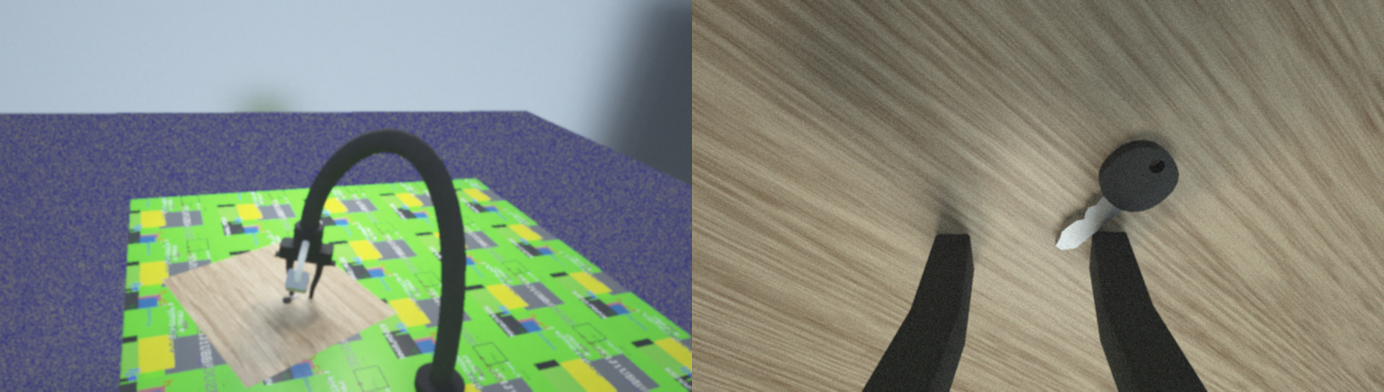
Query: What is the direct line distance between the key located at (1123, 189) and the spot at pixel (1294, 70), in mm?
Result: 47
Query: What is the direct line distance between the spot at pixel (831, 250) and the spot at pixel (977, 371), in mm?
Result: 72
Query: What is the direct line distance between the spot at pixel (1004, 303) and the spot at pixel (1221, 266), in mm?
Result: 68
